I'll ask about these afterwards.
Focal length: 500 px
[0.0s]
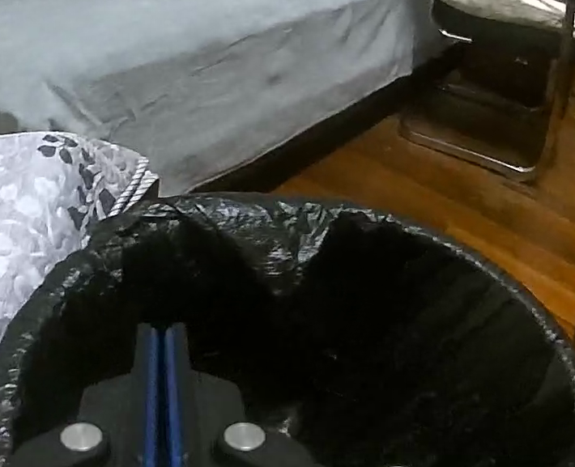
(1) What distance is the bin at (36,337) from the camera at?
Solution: 22.9cm
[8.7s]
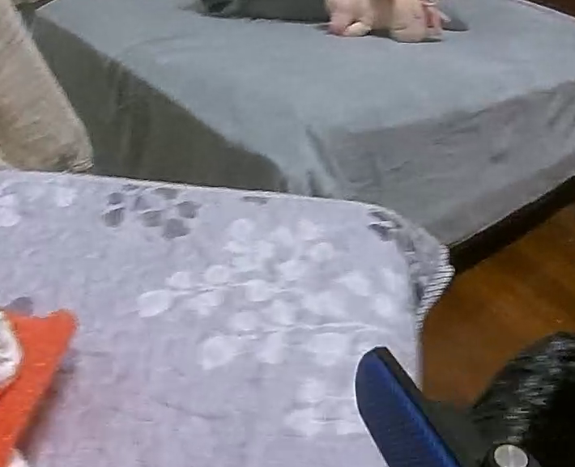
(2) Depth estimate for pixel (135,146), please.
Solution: 107.8cm
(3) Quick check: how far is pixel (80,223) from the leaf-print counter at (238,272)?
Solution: 14.9cm
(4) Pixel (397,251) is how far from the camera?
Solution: 38.8cm
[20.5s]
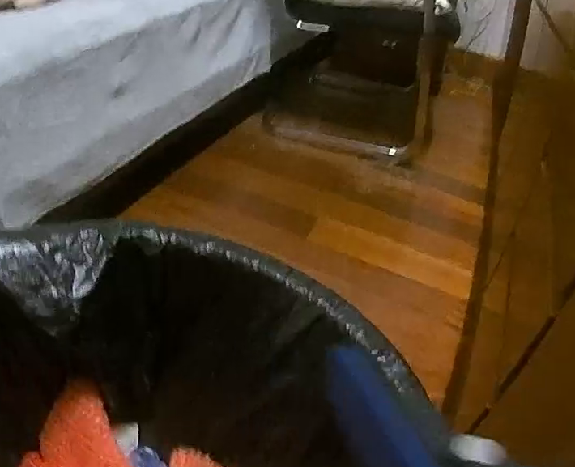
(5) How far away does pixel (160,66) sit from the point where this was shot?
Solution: 107.2cm
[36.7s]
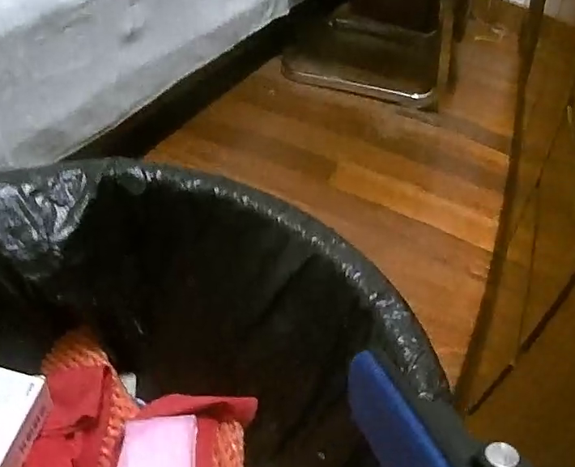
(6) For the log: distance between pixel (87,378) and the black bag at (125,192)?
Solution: 12.0cm
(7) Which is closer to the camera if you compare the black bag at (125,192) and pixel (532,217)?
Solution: The black bag at (125,192)
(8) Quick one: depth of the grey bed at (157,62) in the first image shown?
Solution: 79.4cm
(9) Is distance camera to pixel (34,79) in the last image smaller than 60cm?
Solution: No
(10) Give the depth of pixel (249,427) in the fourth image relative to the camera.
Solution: 28.2cm
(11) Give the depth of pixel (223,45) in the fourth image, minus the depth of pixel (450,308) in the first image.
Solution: 87.5cm
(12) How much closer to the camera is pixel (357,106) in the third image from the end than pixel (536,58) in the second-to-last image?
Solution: 19.4cm
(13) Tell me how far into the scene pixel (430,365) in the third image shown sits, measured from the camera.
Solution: 90.2cm
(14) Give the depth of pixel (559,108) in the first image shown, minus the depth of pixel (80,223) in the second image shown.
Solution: 91.4cm
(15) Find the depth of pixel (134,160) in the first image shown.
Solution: 51.9cm
